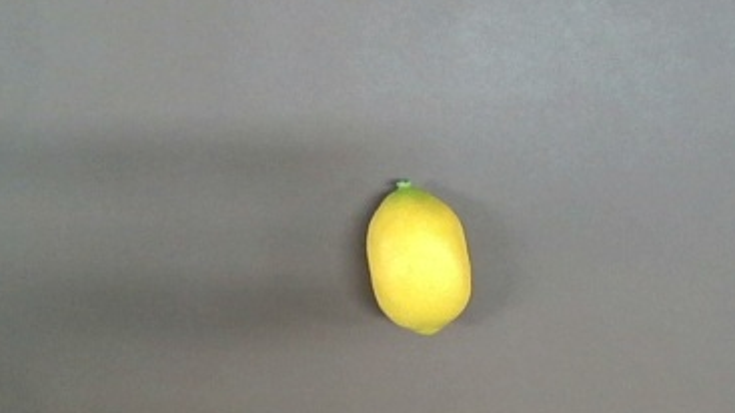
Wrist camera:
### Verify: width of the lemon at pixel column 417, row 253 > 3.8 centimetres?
yes

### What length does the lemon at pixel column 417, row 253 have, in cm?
around 9 centimetres

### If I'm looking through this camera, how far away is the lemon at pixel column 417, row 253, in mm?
Somewhere near 438 millimetres.

